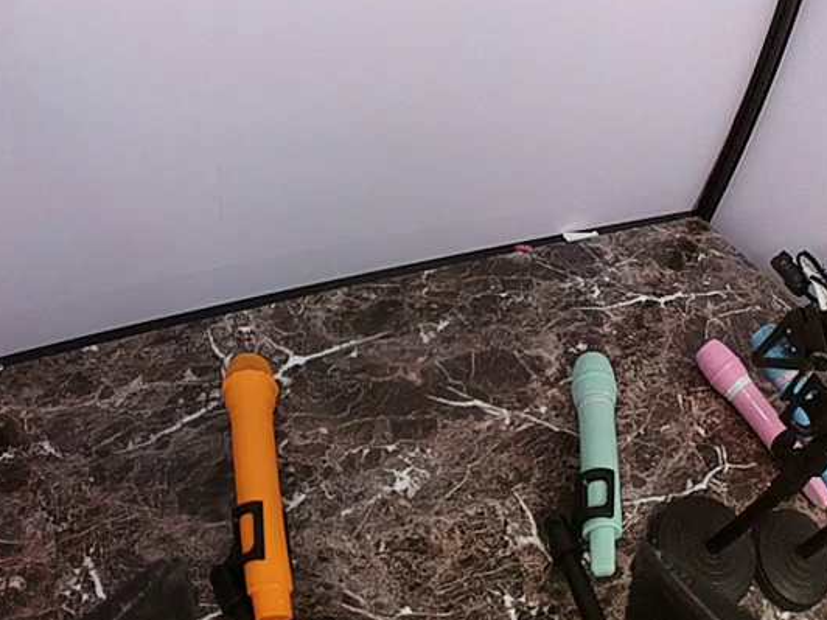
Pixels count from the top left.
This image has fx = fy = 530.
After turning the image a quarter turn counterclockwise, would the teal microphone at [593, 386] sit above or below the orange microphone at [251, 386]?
Above
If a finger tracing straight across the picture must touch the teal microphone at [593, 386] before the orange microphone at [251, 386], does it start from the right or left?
Right
